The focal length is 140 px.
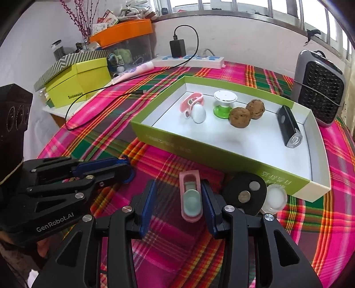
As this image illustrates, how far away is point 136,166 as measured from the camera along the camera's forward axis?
157mm

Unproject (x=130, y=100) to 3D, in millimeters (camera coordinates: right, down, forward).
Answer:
(-99, -104, 271)

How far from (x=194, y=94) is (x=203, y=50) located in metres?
0.282

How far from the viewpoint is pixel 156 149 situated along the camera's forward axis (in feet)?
0.553

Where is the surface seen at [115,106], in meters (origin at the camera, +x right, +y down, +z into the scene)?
(-0.133, -0.092, 0.267)

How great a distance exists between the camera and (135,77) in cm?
37.5

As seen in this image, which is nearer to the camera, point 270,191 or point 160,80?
point 270,191

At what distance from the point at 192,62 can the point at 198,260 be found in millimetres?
454

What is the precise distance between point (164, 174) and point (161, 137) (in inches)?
1.57

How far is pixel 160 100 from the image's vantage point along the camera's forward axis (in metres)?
0.192

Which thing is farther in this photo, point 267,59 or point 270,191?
point 267,59

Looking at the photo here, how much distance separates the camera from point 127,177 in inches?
5.36

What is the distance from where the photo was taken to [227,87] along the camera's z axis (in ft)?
0.665

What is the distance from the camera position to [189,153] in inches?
5.53

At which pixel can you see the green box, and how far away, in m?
(155, 137), 0.151 m

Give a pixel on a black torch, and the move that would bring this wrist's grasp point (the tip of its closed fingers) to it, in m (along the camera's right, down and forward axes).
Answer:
(287, 127), offset (0.149, -0.066, 0.008)

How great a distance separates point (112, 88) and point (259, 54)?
1.779ft

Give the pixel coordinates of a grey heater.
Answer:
[319, 86]

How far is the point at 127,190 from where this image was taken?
0.138 m

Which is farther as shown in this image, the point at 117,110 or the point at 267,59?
the point at 267,59

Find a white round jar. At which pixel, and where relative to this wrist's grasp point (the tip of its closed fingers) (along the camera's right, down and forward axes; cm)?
(276, 196), offset (8.8, 0.7, -3.8)
